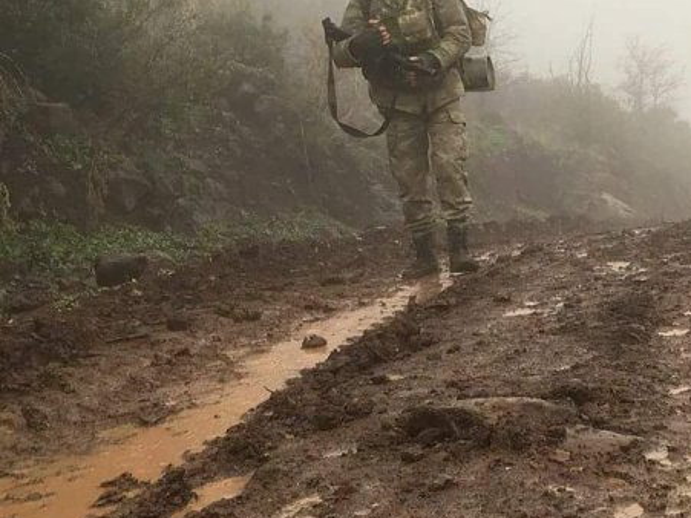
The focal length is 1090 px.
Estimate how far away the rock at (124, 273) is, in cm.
762.7
